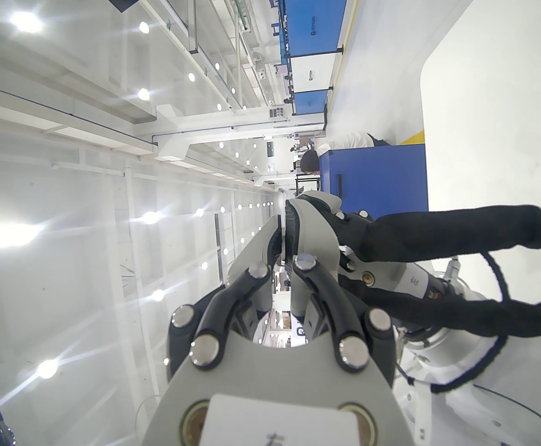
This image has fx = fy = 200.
Q1. What's the camera depth reading for point (131,65) in meters? Roughly is fine.
A1. Close to 4.4 meters.

Q2. From this vantage point, how far off is point (168,172) in meters? Roughly is fine.
A2. That's 5.7 meters.

Q3. Next: depth of point (269,199) minus depth of point (362,90). In meters, please. Roughly is fine.
A3. By about 5.5 meters.

